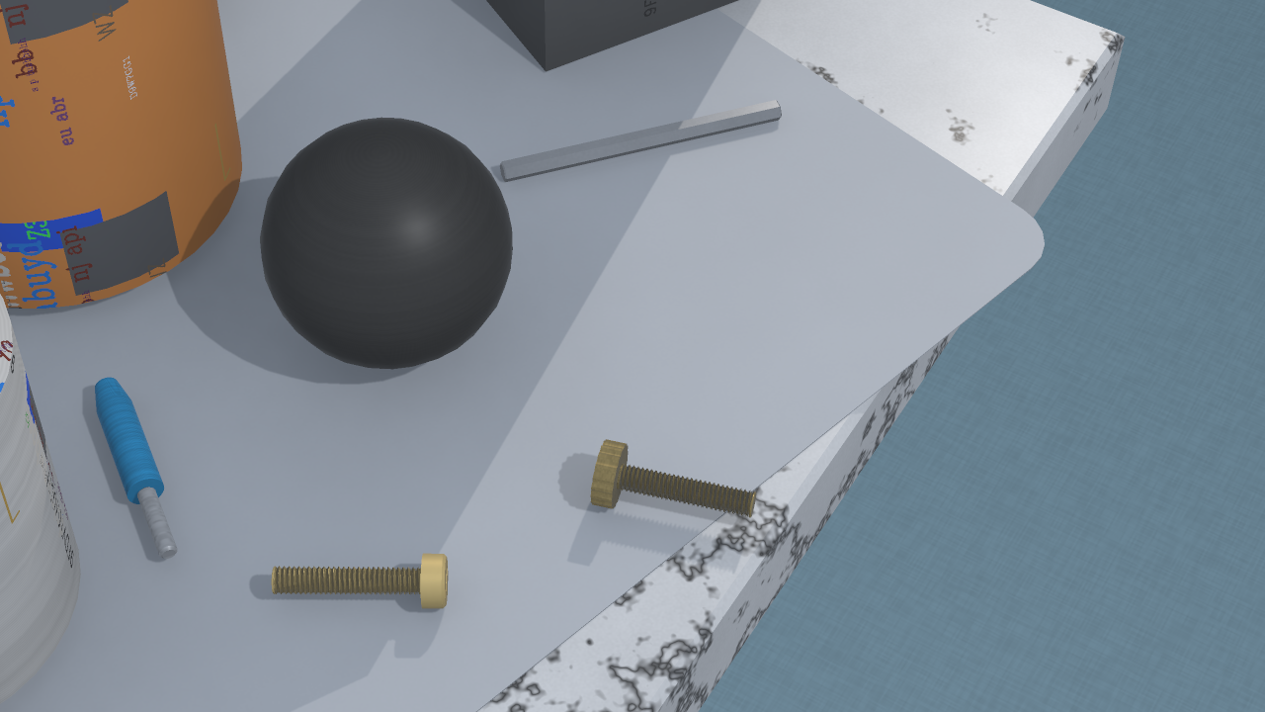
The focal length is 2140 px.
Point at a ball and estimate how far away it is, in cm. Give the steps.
Position in the image: (386, 243)
Edges: (260, 243), (512, 243)
Size in pixels = 512 - 260 = 252 px
Actual size ~ 5.5 cm
Depth = focal length * actual size / size in pixels = 2140 * 5.5 / 252 = 46.7 cm
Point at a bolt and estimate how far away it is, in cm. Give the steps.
Position in the image: (659, 485)
Edges: (594, 470), (754, 504)
Size in pixels = sqrt((754 - 594)**2 + (504 - 470)**2) = 164 px
Actual size ~ 3.5 cm
Depth = focal length * actual size / size in pixels = 2140 * 3.5 / 164 = 45.7 cm
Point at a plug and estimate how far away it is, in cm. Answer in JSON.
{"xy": [133, 460], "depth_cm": 46.2}
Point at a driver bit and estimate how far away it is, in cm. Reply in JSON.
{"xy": [639, 140], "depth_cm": 53.6}
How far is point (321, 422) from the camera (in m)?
0.480
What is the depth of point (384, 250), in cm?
45.0
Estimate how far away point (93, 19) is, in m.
0.440
